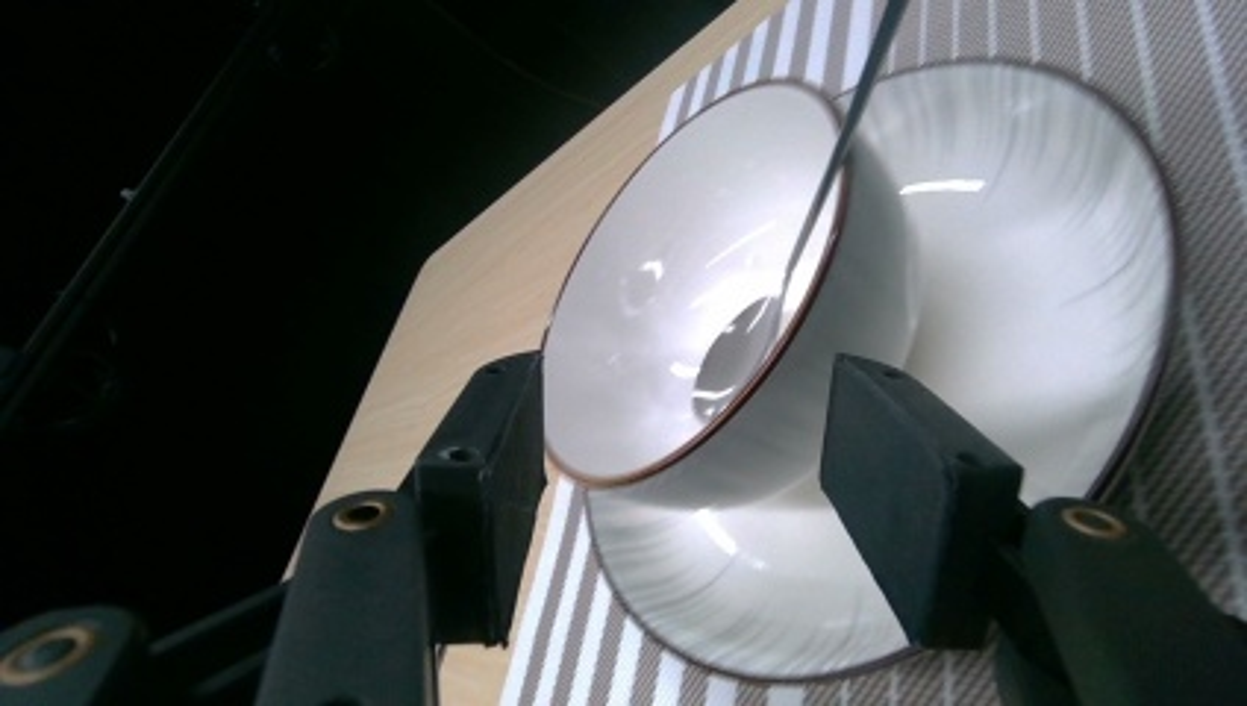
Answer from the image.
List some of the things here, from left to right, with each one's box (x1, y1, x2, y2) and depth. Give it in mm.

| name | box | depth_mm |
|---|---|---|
| striped placemat | [503, 0, 1247, 706] | 164 |
| white plate | [588, 65, 1176, 680] | 162 |
| metal spoon | [694, 0, 909, 421] | 196 |

